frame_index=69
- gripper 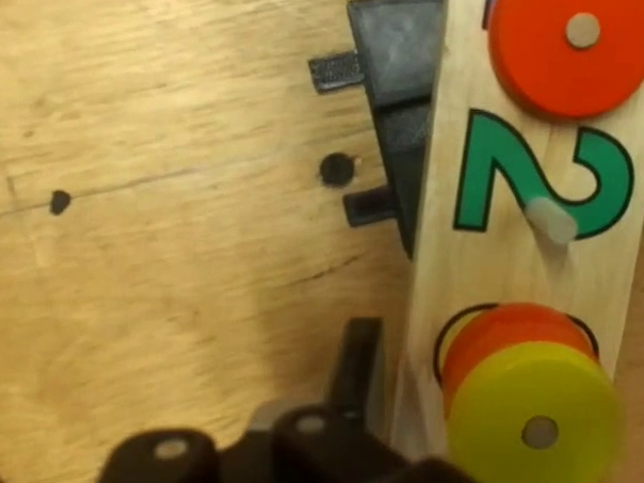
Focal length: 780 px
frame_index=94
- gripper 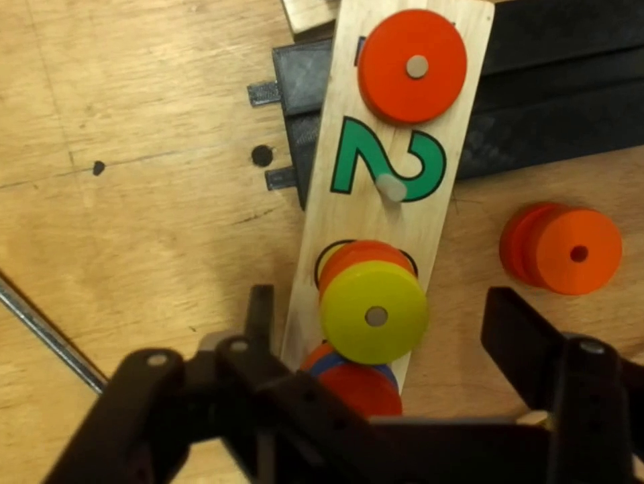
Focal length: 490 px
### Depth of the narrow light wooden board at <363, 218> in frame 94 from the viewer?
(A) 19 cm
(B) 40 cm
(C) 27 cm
A

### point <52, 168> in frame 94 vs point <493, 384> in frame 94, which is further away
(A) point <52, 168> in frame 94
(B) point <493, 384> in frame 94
B

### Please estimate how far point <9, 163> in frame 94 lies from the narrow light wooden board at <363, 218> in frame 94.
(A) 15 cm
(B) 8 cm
A

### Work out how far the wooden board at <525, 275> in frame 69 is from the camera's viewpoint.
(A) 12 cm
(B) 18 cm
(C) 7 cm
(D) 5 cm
B

